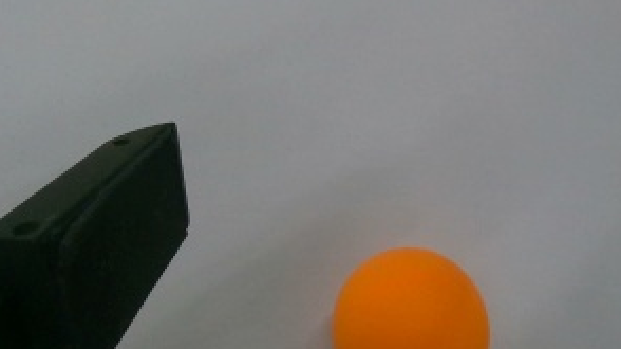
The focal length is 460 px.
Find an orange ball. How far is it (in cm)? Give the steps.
Location: (410, 318)
Edges: (332, 317), (486, 317)
Size in pixels = 486 - 332 = 154 px
Actual size ≈ 3.8 cm
Depth = focal length · actual size / size in pixels = 460 · 3.8 / 154 = 11.4 cm
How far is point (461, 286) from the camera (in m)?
0.110
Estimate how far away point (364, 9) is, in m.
0.207
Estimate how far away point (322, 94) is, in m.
0.179
